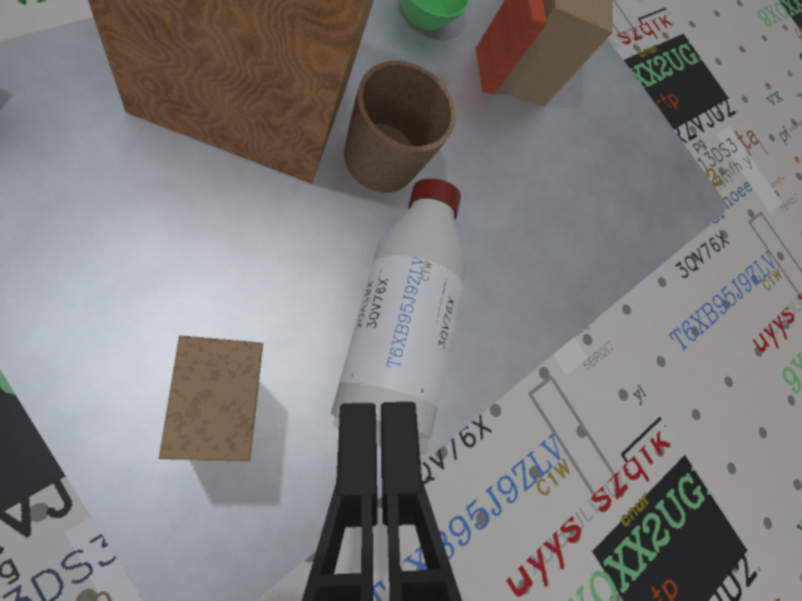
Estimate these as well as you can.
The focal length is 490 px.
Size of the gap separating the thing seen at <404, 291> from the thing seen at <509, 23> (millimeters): 113
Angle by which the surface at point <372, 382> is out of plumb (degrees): 56
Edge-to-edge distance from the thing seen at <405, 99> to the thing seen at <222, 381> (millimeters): 131
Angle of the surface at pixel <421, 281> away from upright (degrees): 82
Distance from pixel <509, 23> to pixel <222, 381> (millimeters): 298
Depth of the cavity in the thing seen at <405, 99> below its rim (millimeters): 51
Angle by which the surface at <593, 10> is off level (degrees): 0
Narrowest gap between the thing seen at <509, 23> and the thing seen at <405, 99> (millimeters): 76
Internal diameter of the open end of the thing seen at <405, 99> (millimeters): 51
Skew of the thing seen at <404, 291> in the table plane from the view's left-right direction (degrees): 76
